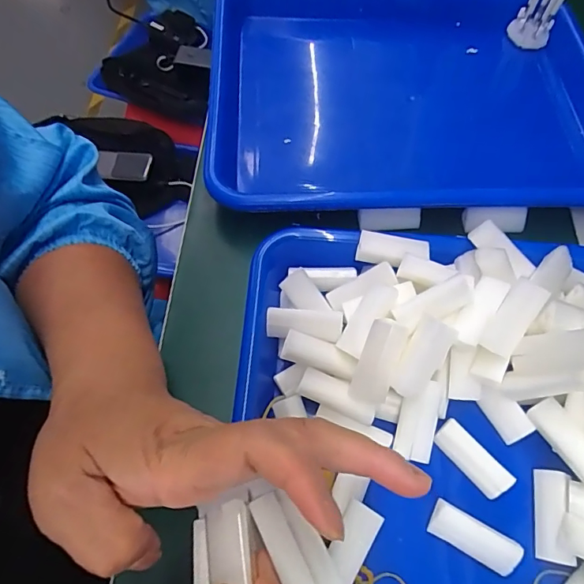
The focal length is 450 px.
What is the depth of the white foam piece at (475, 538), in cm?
24.3
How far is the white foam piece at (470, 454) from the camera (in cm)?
26.0
